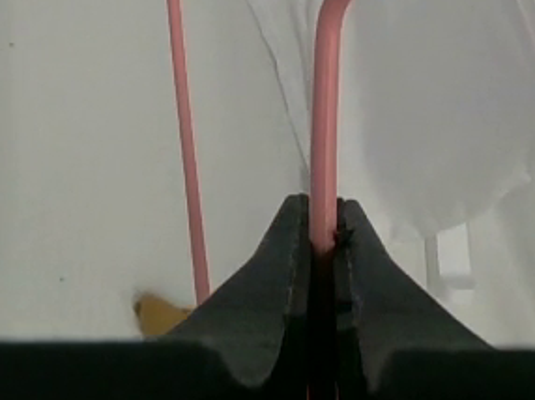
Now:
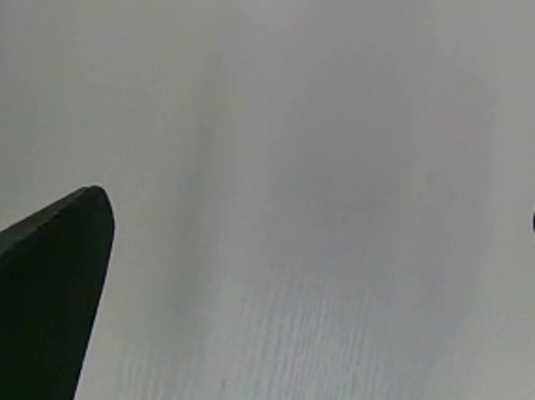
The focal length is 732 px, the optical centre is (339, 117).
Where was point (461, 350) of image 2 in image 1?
out of view
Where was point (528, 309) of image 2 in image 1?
out of view
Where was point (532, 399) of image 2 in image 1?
out of view
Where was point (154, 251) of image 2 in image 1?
out of view
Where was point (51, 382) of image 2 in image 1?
on the gripper
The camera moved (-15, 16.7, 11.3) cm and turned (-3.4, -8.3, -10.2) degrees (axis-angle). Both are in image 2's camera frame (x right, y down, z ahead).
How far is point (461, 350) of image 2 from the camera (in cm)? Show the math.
Match in image 1: out of view, so can't triangulate
Depth by eye ≈ 38.2 cm
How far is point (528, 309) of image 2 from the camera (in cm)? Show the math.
Match in image 1: out of view, so can't triangulate
Depth by eye ≈ 39.6 cm
